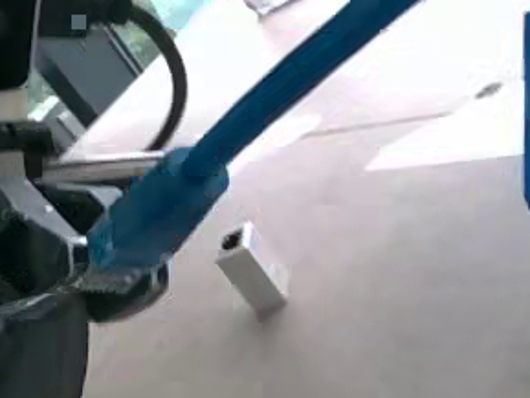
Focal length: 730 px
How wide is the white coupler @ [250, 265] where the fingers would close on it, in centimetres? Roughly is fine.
I'd put it at 2 cm.
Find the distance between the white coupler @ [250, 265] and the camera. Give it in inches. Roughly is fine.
About 13 in.
